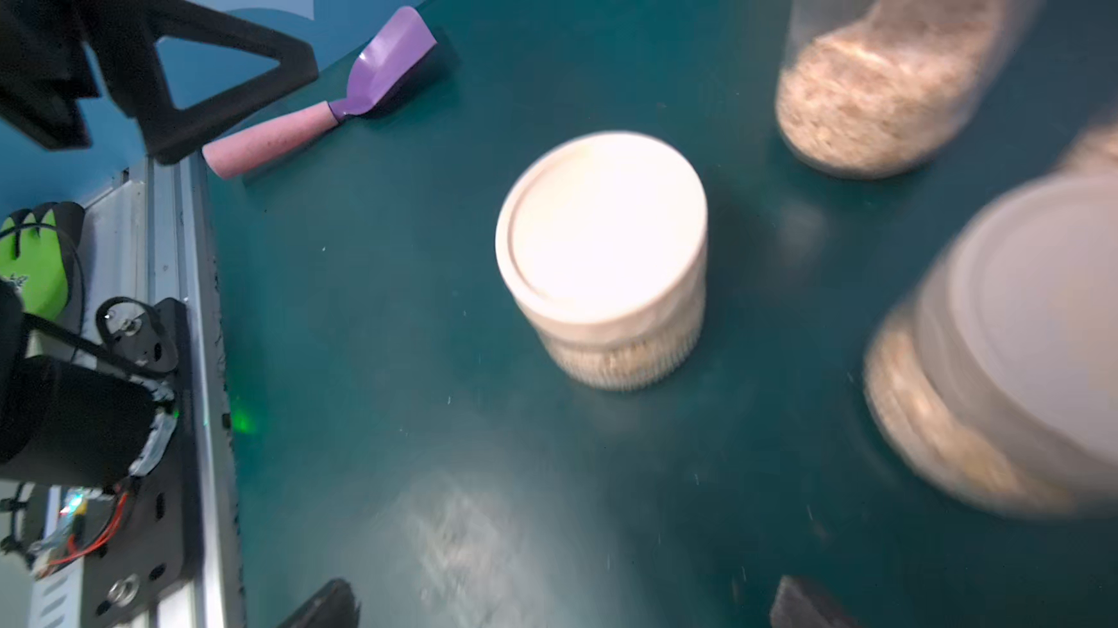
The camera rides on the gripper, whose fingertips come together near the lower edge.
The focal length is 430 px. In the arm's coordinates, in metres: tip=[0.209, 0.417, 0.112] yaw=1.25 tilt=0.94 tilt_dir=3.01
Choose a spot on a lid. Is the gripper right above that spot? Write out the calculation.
Lid: at (603, 220)
Spot straight below the gripper: (615, 596)
Error right in the image ~ 0.012 m, after correcting for the viewing angle (in raw pixels, the point is left of the landing spot)
Error up in the image ~ 0.120 m
Image right, in the arm's axes = (cos(yaw), sin(yaw)) = (cos(1.25), sin(1.25)) = (0.315, 0.949)
Image up, in the arm's axes = (-sin(yaw), cos(yaw)) = (-0.949, 0.315)
Move = error right * image right + error up * image up = 0.012 * (0.315, 0.949) + 0.120 * (-0.949, 0.315) = (-0.110, 0.049) m
New position = tip + move = (0.209, 0.417) + (-0.110, 0.049) = (0.099, 0.466) m
Length of the move = sqrt((-0.110)**2 + 0.049**2) = 0.120 m
Lined up (within 0.02 m)? 0.120 >= 0.02, so no
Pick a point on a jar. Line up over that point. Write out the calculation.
Jar: at (1018, 366)
Spot straight below the gripper: (615, 596)
Error right in the image ~ 0.117 m
Error up in the image ~ 0.051 m
Image right, in the arm's axes = (cos(yaw), sin(yaw)) = (cos(1.25), sin(1.25)) = (0.315, 0.949)
Image up, in the arm's axes = (-sin(yaw), cos(yaw)) = (-0.949, 0.315)
Move = error right * image right + error up * image up = 0.117 * (0.315, 0.949) + 0.051 * (-0.949, 0.315) = (-0.012, 0.127) m
New position = tip + move = (0.209, 0.417) + (-0.012, 0.127) = (0.197, 0.544) m
Length of the move = sqrt((-0.012)**2 + 0.127**2) = 0.128 m
Lined up before the move (within 0.02 m)? 0.128 >= 0.02, so no
